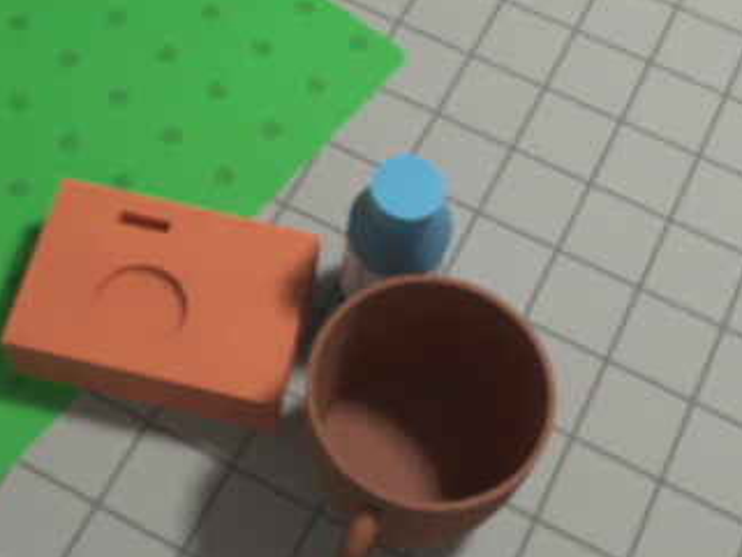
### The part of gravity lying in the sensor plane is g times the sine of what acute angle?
Roughly 27°

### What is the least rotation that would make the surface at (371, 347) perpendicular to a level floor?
Roughly 6°

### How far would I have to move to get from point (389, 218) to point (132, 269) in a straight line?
Roughly 5 inches

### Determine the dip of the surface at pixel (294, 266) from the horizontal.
Roughly 0°

